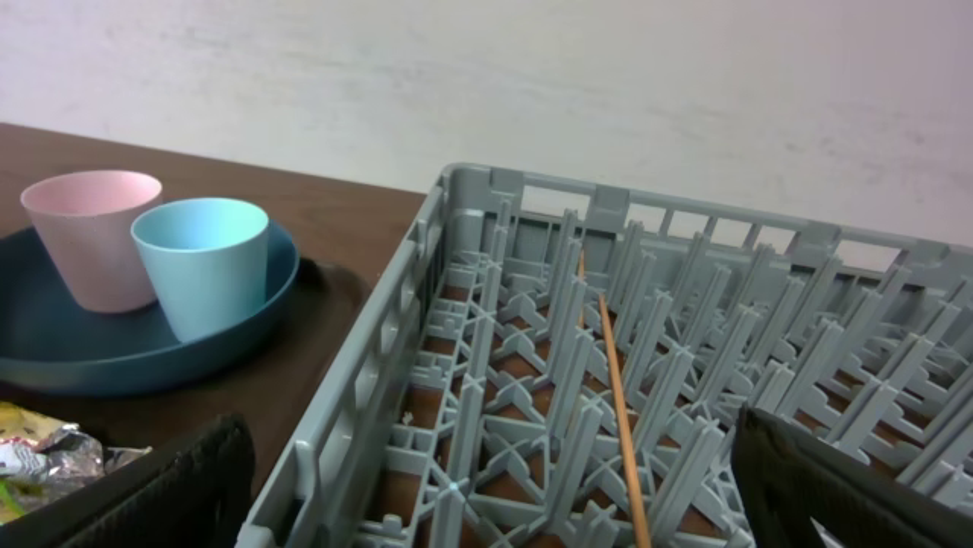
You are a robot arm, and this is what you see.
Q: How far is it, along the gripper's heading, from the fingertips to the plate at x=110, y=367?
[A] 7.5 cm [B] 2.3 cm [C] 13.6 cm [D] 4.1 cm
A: [C] 13.6 cm
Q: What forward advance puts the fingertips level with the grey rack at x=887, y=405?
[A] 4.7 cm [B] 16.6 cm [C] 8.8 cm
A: [B] 16.6 cm
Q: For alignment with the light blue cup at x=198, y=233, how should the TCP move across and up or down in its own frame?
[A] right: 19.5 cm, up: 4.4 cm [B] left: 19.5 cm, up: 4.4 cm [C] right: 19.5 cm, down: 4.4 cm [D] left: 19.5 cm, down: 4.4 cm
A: [D] left: 19.5 cm, down: 4.4 cm
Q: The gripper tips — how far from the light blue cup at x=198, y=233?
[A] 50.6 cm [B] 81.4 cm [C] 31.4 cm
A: [C] 31.4 cm
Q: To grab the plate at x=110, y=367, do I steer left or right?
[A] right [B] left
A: [B] left
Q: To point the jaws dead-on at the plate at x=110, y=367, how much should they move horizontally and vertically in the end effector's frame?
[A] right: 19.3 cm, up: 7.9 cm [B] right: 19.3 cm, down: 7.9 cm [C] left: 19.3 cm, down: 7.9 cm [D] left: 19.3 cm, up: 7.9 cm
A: [C] left: 19.3 cm, down: 7.9 cm
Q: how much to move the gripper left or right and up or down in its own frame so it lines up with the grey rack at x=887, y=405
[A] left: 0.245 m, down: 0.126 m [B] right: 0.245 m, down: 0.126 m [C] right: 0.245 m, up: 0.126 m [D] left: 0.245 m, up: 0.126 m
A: [B] right: 0.245 m, down: 0.126 m
